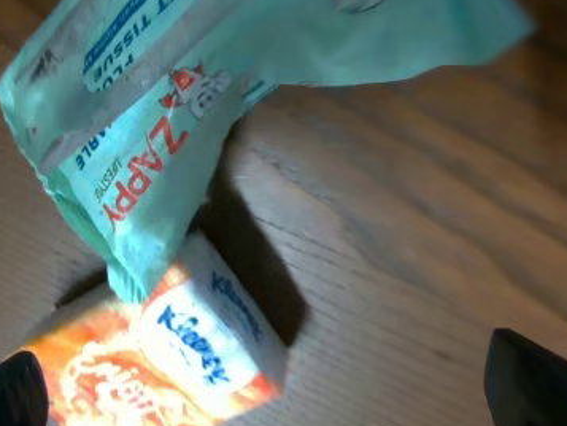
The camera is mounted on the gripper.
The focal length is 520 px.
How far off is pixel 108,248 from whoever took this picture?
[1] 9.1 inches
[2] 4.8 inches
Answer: [2] 4.8 inches
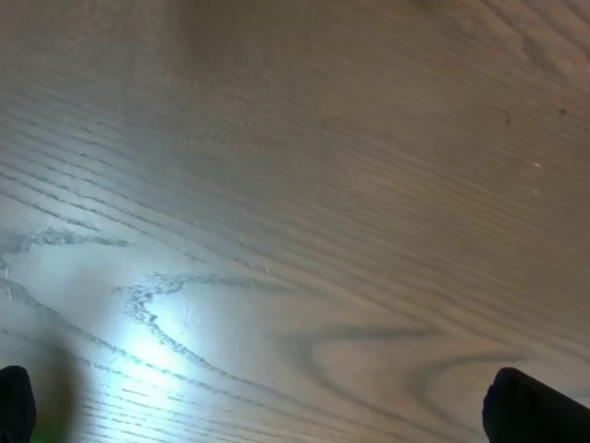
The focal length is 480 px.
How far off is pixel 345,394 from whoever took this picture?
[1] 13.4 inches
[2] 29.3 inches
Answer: [1] 13.4 inches
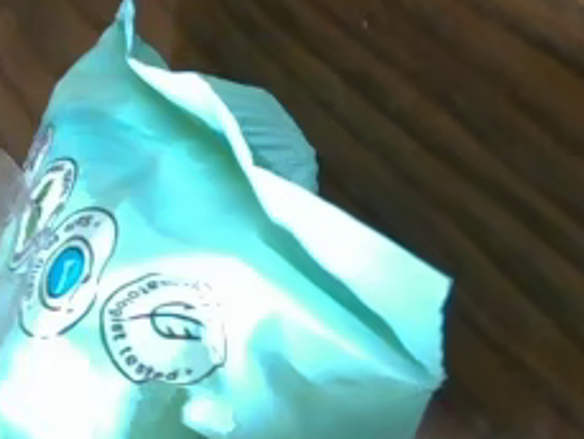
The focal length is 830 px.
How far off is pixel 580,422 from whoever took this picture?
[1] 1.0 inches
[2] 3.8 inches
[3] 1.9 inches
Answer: [2] 3.8 inches
